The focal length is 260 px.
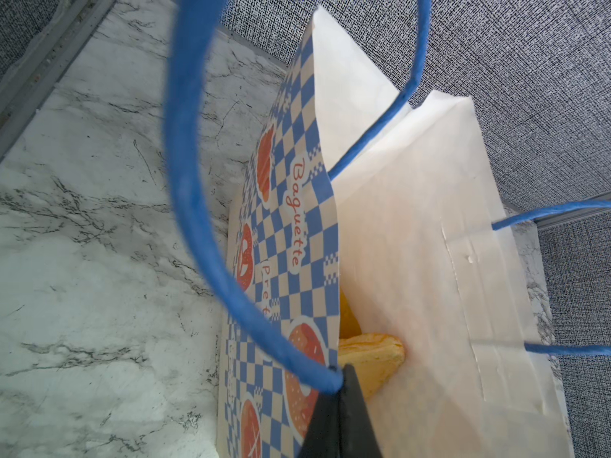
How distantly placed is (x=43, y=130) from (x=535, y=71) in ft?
2.354

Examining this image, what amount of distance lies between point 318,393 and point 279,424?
3.8 centimetres

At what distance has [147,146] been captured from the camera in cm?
34.7

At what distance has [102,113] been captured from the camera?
338mm

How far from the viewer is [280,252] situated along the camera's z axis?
0.387 ft

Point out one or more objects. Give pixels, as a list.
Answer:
- blue cord handle (189, 166)

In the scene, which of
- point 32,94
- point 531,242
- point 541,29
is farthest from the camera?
point 531,242

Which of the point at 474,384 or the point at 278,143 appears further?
the point at 474,384

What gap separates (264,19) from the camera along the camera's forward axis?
444 mm

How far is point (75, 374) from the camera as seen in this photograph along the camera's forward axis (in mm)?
266

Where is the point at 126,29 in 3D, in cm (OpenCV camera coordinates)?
(-23.7, -25.1, 37.9)

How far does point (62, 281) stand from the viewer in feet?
0.922

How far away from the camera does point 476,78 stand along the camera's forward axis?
454 mm

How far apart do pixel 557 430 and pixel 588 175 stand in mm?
747

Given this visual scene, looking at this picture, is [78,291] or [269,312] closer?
[269,312]

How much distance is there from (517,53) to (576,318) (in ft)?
2.115

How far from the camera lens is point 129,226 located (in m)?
0.316

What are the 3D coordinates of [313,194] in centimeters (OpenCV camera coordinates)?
(0.4, -1.2, 9.5)
